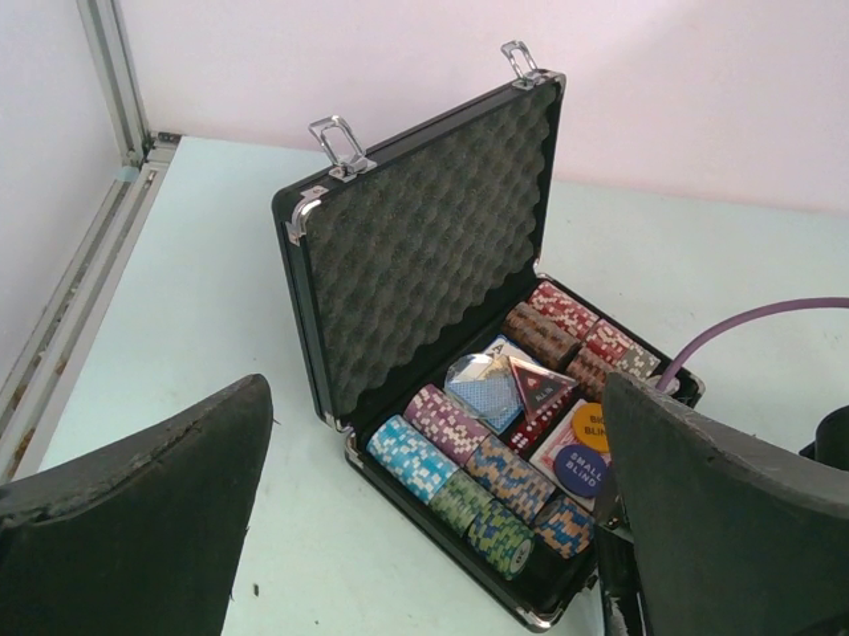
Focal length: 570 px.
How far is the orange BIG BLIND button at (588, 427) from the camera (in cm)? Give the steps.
Real size ≈ 4.0 cm
Edge pixels: (585, 405), (592, 448)
Size in the image = √((592 − 585)² + (448 − 405)²) = 44 px
Distance = focal length × real size / size in the image = 570 × 4.0 / 44 = 51.8 cm
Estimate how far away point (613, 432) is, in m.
0.141
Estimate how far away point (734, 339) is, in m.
0.658
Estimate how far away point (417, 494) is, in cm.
44.1
